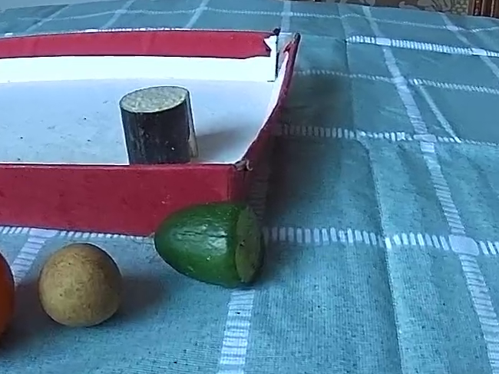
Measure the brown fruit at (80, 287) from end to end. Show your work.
Physical size: about 2.8 cm
Endpoints: (80, 242), (80, 327)
Size in the image = 327 - 242 = 85 px
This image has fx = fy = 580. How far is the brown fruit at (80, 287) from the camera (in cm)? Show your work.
Distance from the camera = focal length * physical size / size in the image = 580 * 2.8 / 85 = 19.1 cm
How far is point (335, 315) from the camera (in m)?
0.198
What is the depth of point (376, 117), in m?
0.341
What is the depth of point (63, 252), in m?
0.184
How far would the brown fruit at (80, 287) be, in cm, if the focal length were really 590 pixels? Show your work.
Distance from the camera = focal length * physical size / size in the image = 590 * 2.8 / 85 = 19.4 cm
